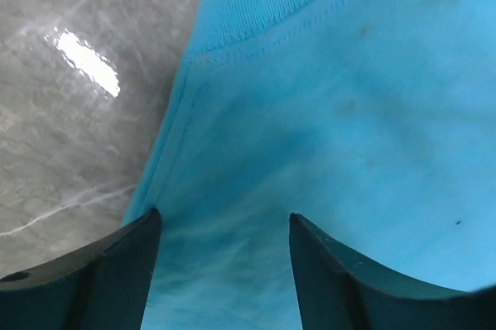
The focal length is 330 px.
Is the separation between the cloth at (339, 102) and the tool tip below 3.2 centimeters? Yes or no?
No
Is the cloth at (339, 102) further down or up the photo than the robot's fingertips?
Up
